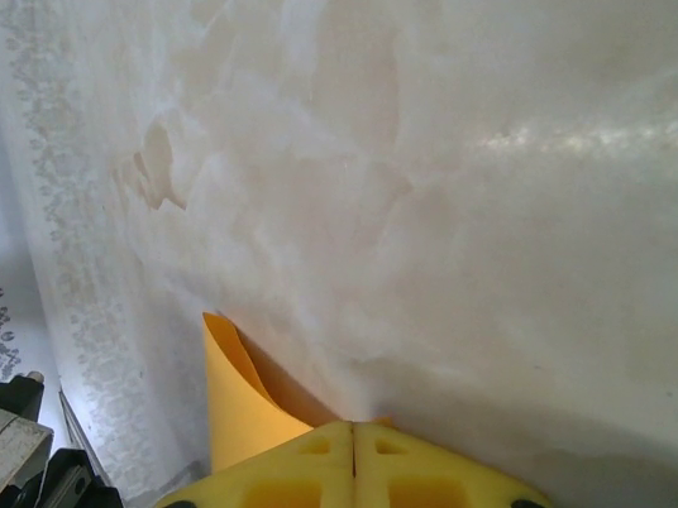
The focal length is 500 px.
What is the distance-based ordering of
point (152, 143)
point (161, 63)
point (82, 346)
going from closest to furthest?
point (161, 63) < point (152, 143) < point (82, 346)

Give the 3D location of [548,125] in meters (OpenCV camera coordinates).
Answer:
(0.023, -0.014, 0.055)

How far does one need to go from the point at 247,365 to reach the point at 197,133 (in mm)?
62

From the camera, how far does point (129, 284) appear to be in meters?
0.228

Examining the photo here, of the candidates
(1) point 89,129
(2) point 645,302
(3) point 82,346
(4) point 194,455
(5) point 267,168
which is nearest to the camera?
(2) point 645,302

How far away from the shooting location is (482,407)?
0.071 meters

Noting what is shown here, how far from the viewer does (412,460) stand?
2.90 inches

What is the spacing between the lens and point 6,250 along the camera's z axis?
2.056 feet

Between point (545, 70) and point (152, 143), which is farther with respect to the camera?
point (152, 143)

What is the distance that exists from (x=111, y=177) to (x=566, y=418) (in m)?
0.203

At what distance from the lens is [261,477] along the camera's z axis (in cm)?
7.0

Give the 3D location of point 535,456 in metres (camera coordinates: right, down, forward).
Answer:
(0.026, 0.027, 0.065)

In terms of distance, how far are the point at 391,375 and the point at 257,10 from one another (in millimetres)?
74

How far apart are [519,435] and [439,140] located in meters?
0.042

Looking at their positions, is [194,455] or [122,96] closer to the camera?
[122,96]

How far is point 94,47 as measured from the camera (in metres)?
0.193

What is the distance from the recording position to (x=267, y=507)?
7.2 cm

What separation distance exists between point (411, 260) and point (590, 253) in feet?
0.093

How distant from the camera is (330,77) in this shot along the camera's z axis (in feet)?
0.273

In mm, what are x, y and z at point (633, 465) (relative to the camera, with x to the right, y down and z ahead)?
(33, 24, 55)

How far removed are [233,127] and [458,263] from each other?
6.8 centimetres

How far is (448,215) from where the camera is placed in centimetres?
6.9
